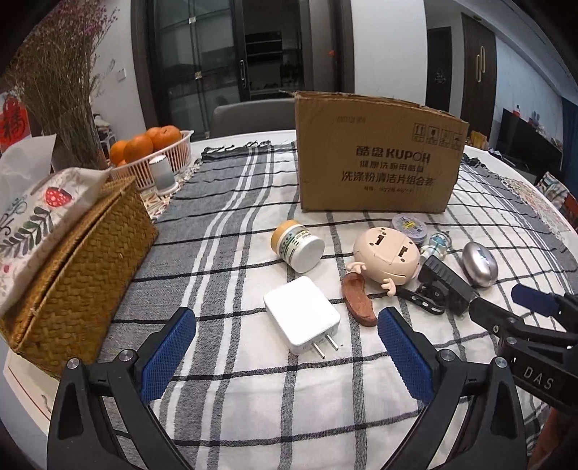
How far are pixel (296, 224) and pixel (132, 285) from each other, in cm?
20.6

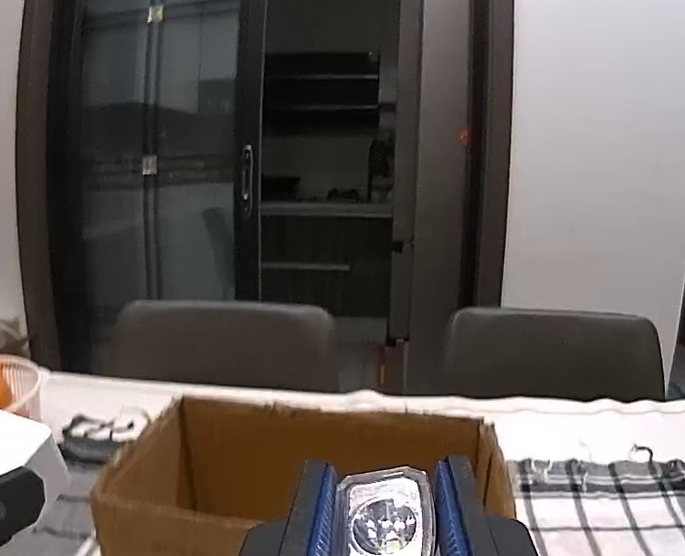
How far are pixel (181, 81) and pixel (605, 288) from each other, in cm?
143.3

